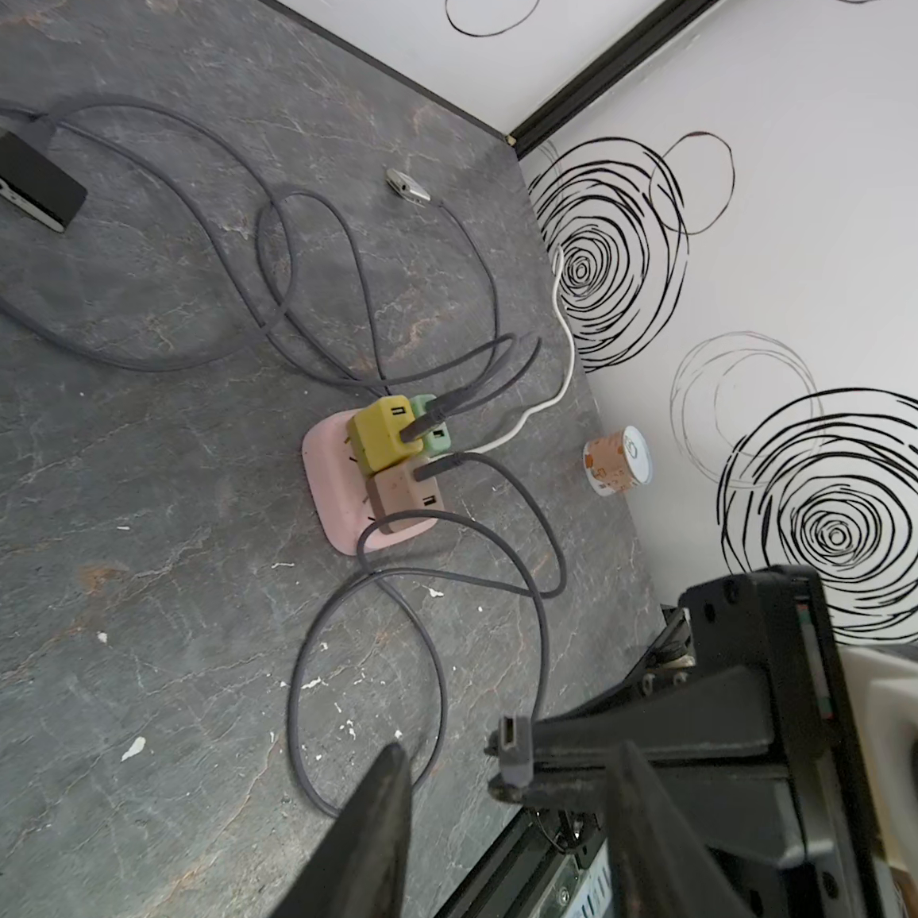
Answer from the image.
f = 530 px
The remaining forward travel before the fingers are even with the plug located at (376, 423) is 272 millimeters.
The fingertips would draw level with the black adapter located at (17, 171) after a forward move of 253 millimeters.
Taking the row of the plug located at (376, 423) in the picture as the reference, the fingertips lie below it.
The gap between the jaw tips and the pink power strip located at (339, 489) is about 297 millimeters.
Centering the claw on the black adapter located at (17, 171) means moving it 261 millimeters left and 87 millimeters up.
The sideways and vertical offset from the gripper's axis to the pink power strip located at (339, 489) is 118 millimeters left and 96 millimeters down.
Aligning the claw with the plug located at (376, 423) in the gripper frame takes 92 millimeters left and 57 millimeters down.
